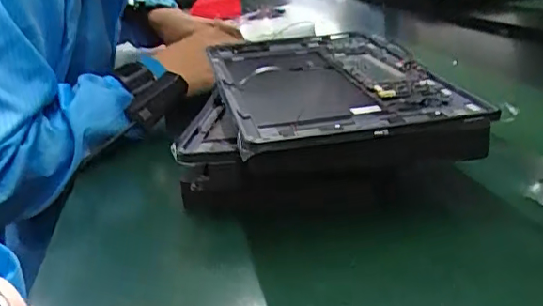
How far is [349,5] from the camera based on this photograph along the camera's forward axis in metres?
1.178

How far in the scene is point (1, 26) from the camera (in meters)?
0.481

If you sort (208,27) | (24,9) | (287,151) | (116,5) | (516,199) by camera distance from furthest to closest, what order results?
(208,27), (116,5), (24,9), (516,199), (287,151)

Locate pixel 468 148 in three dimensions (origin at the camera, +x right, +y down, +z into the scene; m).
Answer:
(0.124, -0.003, 0.337)

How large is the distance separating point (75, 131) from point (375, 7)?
3.129 feet

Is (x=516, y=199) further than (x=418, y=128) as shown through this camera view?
Yes

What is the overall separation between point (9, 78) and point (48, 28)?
0.066 m

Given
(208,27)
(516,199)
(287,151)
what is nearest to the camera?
(287,151)

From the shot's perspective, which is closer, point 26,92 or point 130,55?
point 26,92

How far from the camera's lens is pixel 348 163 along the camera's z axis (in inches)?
13.24

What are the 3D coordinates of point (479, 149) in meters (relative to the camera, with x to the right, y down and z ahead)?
(0.132, -0.002, 0.339)

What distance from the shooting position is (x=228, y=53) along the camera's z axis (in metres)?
0.508

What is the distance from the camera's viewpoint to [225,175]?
376 millimetres

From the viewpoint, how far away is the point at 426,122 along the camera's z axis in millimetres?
331

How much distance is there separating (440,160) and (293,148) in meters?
0.102

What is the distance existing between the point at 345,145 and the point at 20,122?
0.328 meters

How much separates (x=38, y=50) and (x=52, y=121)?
0.231ft

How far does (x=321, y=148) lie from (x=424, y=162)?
0.073 metres

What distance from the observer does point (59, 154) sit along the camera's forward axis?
20.72 inches

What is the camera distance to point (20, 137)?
1.643 feet

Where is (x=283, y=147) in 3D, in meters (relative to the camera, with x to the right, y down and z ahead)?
(0.007, -0.003, 0.318)

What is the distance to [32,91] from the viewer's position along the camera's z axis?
1.696ft
